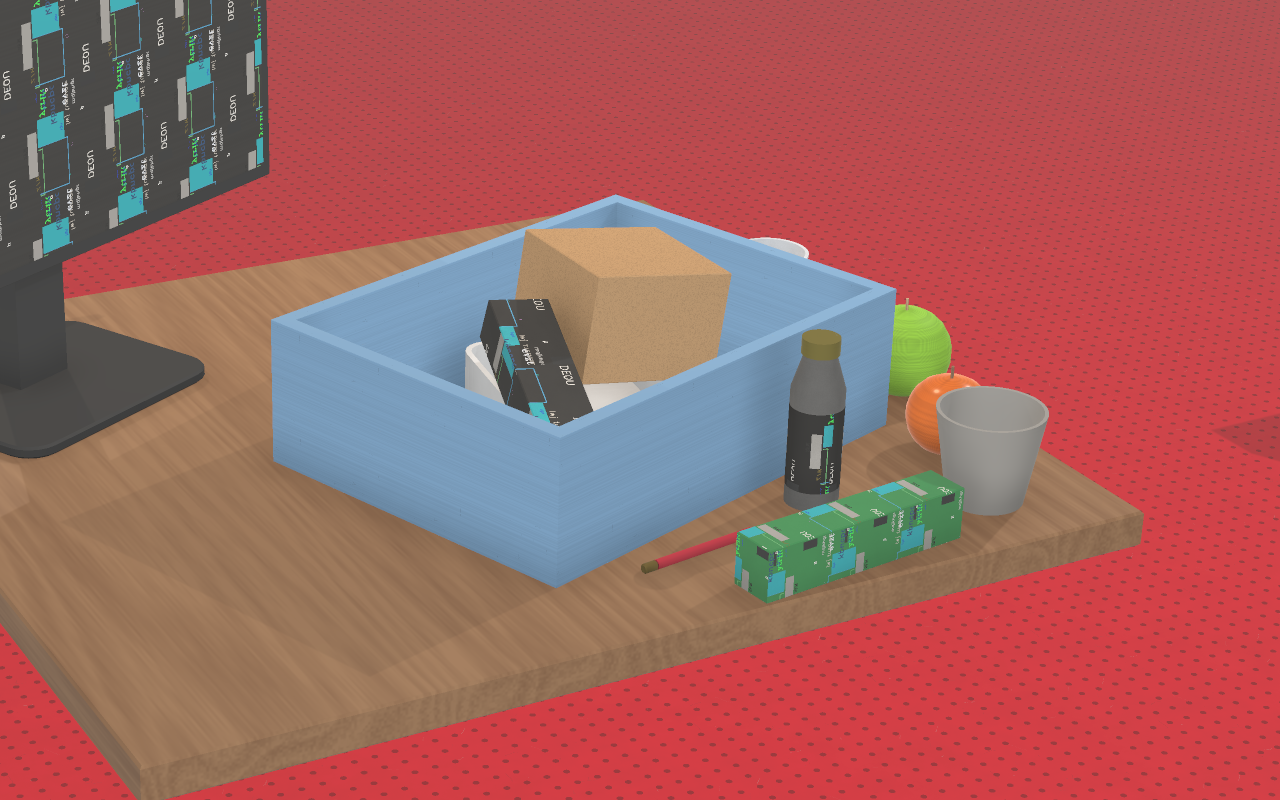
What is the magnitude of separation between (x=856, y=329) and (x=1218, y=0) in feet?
12.149

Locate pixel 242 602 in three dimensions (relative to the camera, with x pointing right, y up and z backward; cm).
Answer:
(-28.2, -14.4, -205.6)

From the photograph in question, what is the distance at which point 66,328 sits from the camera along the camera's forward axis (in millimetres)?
2467

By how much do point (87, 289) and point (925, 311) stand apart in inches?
81.70

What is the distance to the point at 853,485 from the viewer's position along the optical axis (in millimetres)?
2266

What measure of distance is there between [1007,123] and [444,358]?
2.824m

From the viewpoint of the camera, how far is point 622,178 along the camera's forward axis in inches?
185.59

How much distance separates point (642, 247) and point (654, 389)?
224 millimetres

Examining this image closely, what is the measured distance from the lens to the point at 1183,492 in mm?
3715

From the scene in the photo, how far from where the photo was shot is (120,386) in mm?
2362

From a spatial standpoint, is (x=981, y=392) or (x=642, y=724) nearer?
(x=981, y=392)

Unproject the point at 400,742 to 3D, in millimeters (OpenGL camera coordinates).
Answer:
(-255, -365, -3086)

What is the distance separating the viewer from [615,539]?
213.1cm

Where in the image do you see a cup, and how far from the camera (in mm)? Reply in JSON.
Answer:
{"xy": [990, 445], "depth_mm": 2189}

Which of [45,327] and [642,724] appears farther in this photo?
[642,724]

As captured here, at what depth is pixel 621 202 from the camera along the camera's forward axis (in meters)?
2.481

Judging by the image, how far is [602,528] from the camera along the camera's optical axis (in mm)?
2114

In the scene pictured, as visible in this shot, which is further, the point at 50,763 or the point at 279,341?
the point at 50,763
